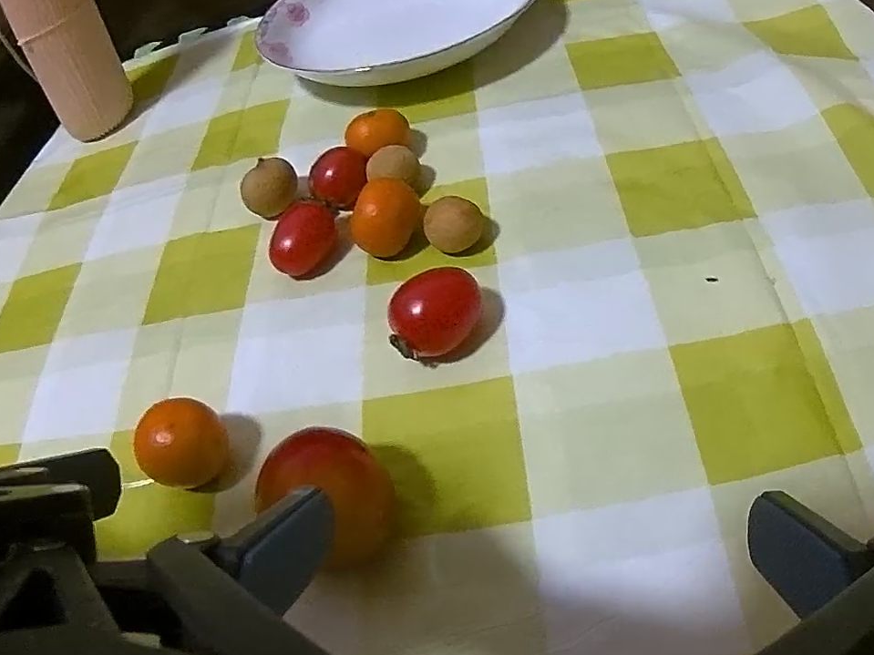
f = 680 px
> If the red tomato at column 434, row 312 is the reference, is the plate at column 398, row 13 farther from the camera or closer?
farther
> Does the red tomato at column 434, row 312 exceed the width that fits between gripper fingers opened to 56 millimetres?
no
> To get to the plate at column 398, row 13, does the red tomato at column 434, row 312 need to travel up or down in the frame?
up
